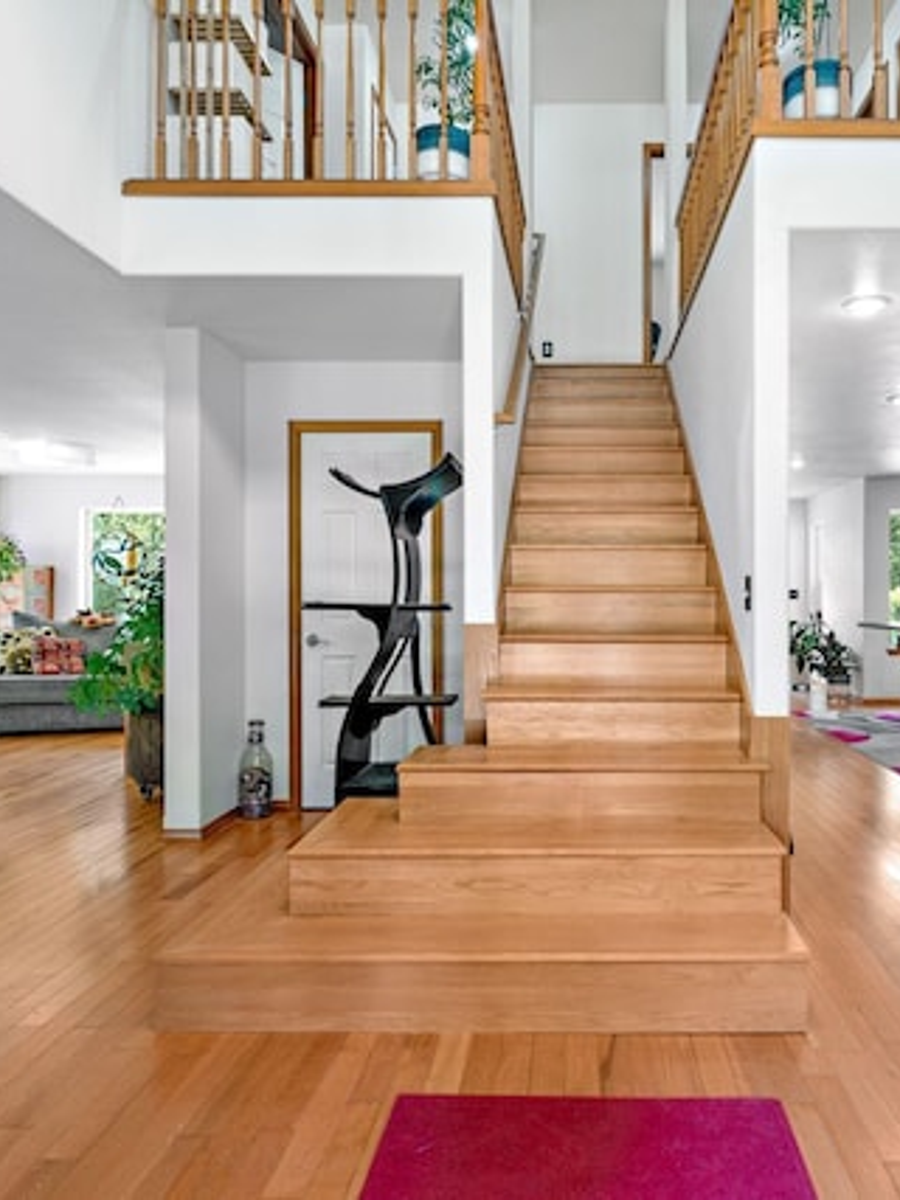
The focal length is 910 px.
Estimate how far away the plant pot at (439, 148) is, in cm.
353.1
